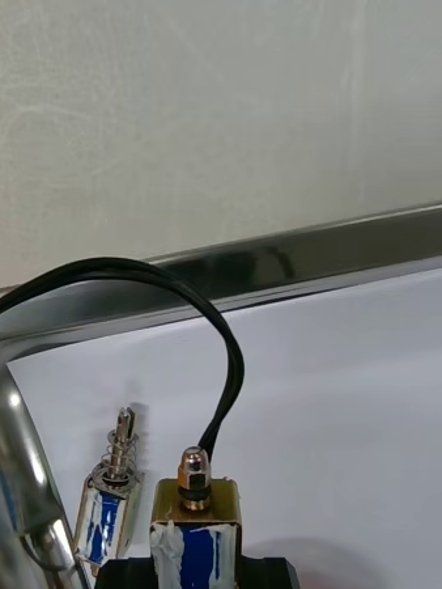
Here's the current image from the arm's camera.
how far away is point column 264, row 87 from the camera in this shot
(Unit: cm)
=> Estimated at 14.4 centimetres.
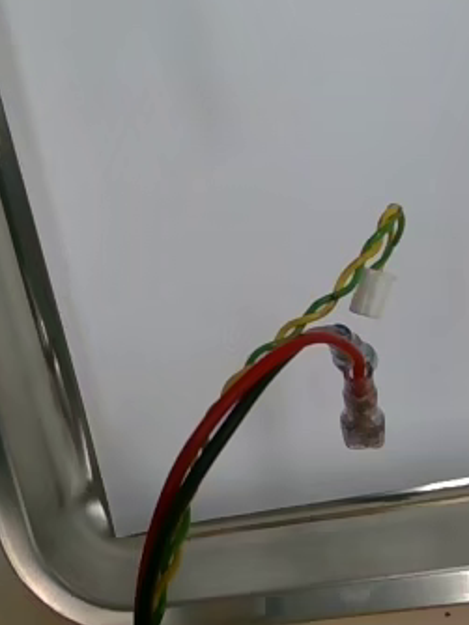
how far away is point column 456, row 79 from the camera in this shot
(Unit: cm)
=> Estimated at 20.1 centimetres.
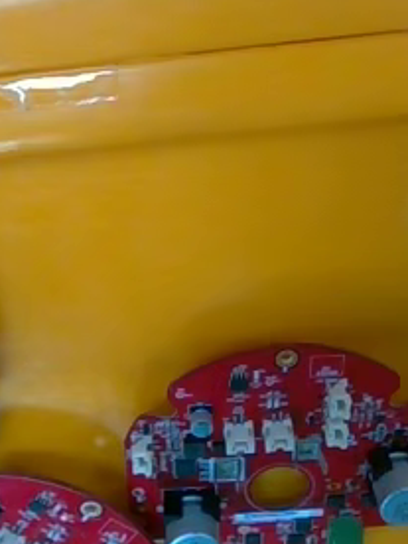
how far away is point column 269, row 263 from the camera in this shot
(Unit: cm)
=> Estimated at 22.1 centimetres.
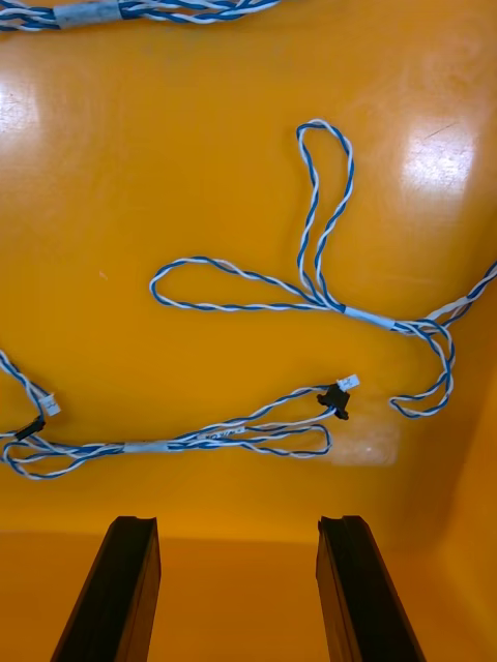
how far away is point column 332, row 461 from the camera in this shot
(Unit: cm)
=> Estimated at 18.1 centimetres.
